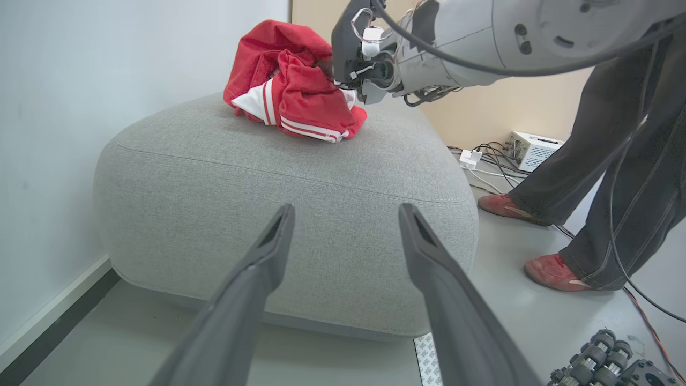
Estimate the camera's range to the spot at pixel (53, 241).
(A) 36.4 centimeters
(B) 77.5 centimeters
(A) 36.4 centimeters
How far does the spot at pixel (275, 314) lie from the point of view of this shot?
(A) 14.9 centimeters
(B) 24.2 centimeters
(C) 39.3 centimeters
(D) 63.9 centimeters
(C) 39.3 centimeters
Depth to the spot at pixel (506, 254), please.
(A) 41.5 centimeters
(B) 79.1 centimeters
(B) 79.1 centimeters
From the camera's point of view, is the spot at pixel (378, 84) more than 20 centimeters away?
(A) Yes
(B) No
(A) Yes
Give the depth of the spot at pixel (362, 189) relative to the camera.
(A) 8.1 centimeters
(B) 32.3 centimeters
(C) 16.2 centimeters
(B) 32.3 centimeters
Estimate the distance from the camera to the spot at pixel (123, 173).
(A) 32.2 centimeters
(B) 60.5 centimeters
(A) 32.2 centimeters
What's the camera's distance to the spot at pixel (319, 161)?
(A) 33.7 centimeters
(B) 68.5 centimeters
(C) 139.1 centimeters
(D) 282.4 centimeters
(A) 33.7 centimeters
